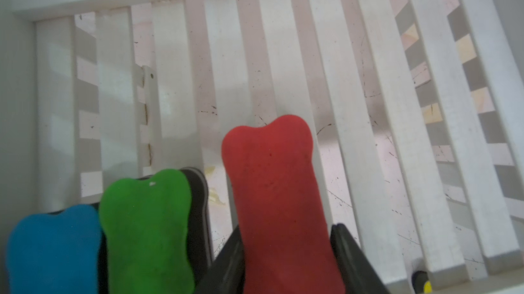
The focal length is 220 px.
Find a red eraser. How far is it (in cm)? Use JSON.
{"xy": [293, 276], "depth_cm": 7.6}
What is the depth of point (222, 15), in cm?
12.6
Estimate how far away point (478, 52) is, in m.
0.128
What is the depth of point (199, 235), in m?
0.089
